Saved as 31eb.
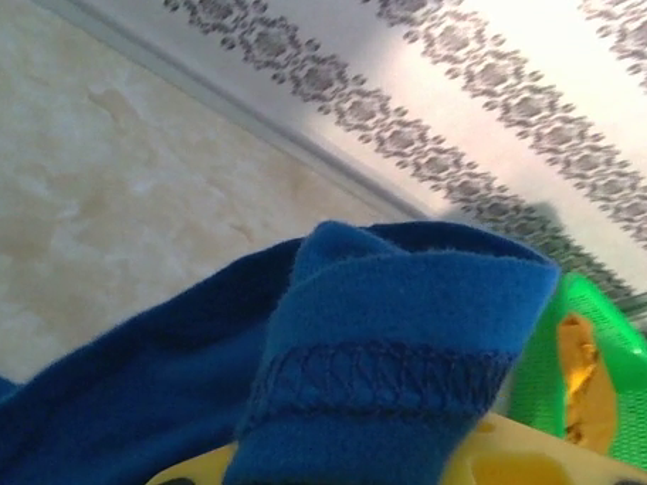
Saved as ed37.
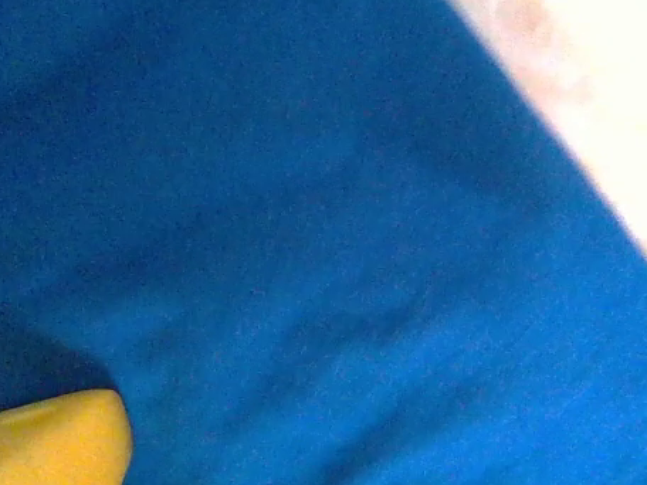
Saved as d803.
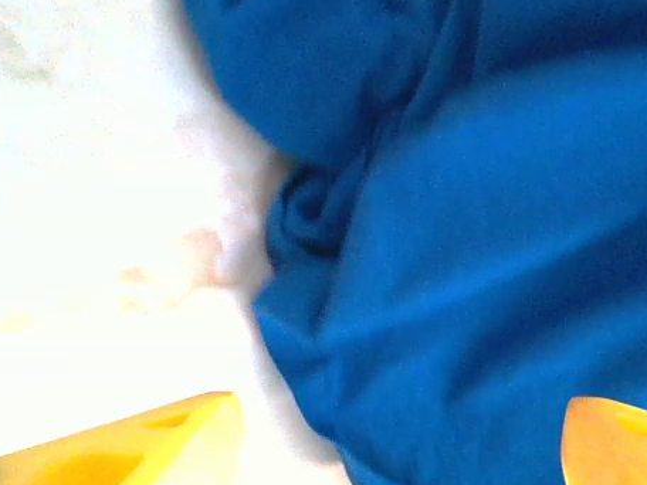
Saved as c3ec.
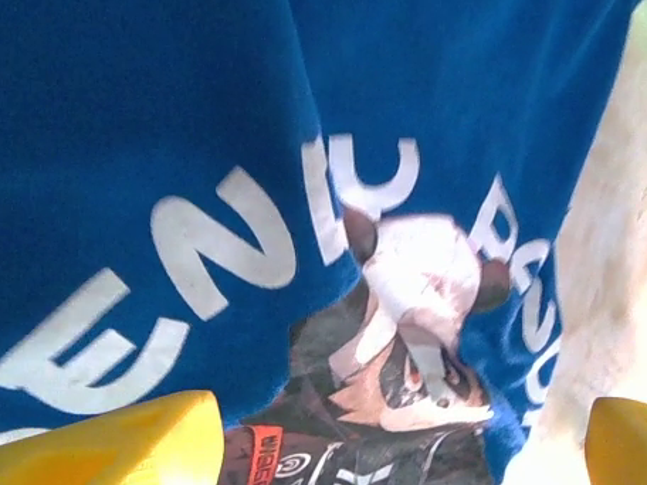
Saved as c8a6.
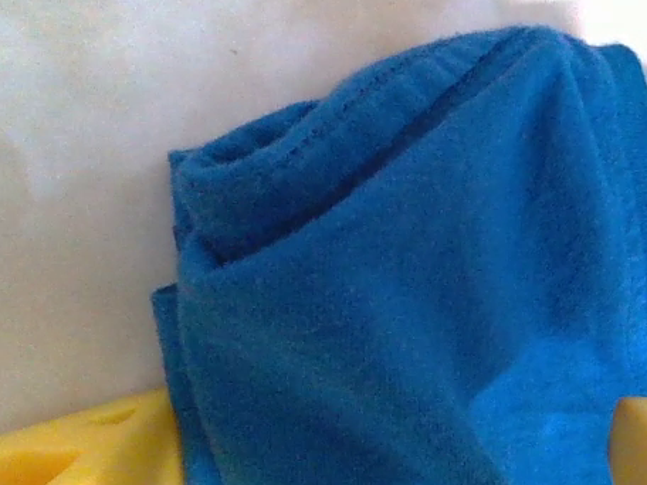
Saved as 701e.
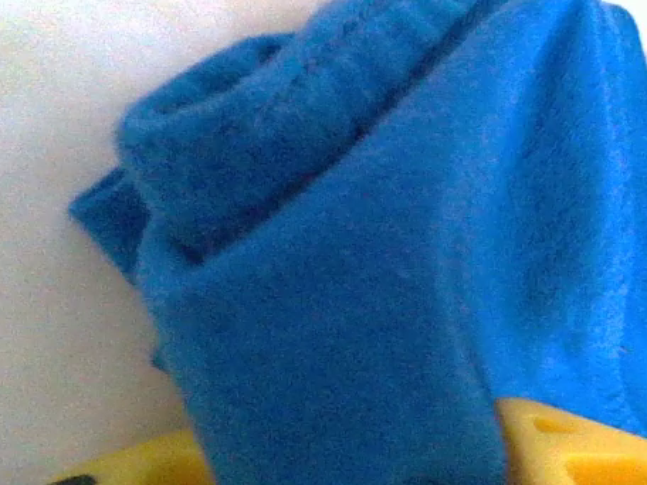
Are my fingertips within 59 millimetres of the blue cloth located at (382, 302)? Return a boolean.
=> True
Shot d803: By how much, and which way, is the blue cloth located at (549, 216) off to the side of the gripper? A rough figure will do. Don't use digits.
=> Forty-four millimetres to the right
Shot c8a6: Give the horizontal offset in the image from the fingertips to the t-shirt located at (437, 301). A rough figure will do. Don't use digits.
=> Five millimetres to the right
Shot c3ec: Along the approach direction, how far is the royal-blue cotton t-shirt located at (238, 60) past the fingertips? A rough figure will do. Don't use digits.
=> Forty-eight millimetres
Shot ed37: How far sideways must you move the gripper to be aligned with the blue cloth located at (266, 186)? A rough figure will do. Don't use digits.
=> Twenty-six millimetres to the left
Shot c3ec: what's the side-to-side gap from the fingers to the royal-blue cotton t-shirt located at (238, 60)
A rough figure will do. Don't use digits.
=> Thirty-four millimetres to the left
